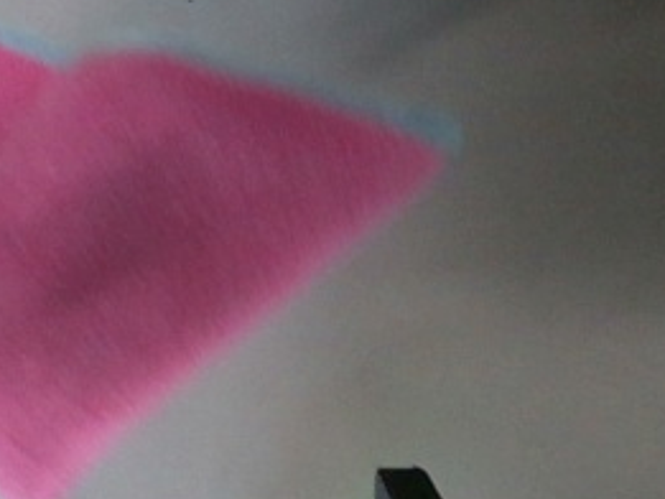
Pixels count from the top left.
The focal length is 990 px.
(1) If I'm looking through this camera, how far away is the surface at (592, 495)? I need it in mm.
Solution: around 592 millimeters
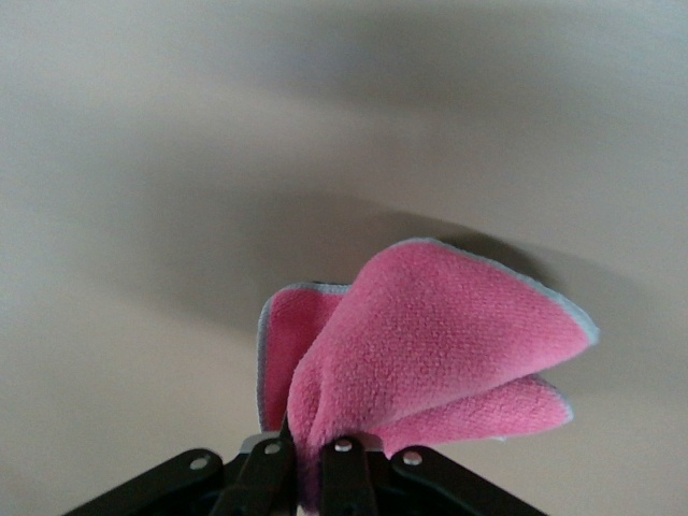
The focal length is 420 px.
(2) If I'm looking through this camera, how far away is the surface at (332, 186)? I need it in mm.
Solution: around 204 millimeters
